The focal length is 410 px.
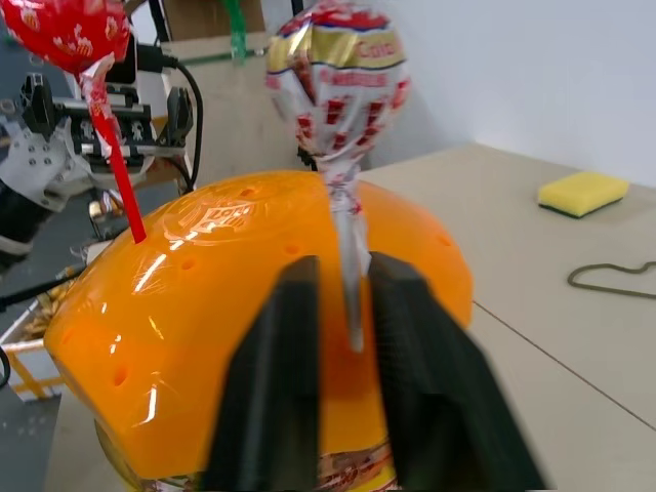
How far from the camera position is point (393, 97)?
3.47 inches

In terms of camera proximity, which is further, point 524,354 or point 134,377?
point 524,354

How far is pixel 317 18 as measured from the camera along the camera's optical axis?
8.5 cm

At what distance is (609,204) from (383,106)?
1.881 ft

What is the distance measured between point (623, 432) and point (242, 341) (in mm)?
299

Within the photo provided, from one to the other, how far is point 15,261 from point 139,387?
31.6cm

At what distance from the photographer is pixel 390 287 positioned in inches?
3.09

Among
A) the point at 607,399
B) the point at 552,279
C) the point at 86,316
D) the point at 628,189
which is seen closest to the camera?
the point at 86,316

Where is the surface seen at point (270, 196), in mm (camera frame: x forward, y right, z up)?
(152, -20, 19)

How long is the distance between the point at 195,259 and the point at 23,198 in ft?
0.908

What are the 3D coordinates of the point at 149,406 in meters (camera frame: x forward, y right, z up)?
(0.101, -0.044, -0.041)

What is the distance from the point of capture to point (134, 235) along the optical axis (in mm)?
135

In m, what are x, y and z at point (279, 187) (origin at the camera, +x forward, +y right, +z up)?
(0.160, -0.017, 0.023)

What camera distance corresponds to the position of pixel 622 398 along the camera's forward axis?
0.909 feet

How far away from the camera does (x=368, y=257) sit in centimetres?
9.5

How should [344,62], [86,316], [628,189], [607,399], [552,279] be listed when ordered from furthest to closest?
[628,189] → [552,279] → [607,399] → [86,316] → [344,62]

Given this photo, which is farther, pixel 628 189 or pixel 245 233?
pixel 628 189

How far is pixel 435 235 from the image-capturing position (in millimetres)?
154

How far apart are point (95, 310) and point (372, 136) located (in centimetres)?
9.7

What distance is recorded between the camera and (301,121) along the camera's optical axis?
8.7 centimetres

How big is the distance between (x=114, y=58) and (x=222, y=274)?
0.240 feet

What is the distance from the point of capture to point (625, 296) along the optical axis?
0.367 metres
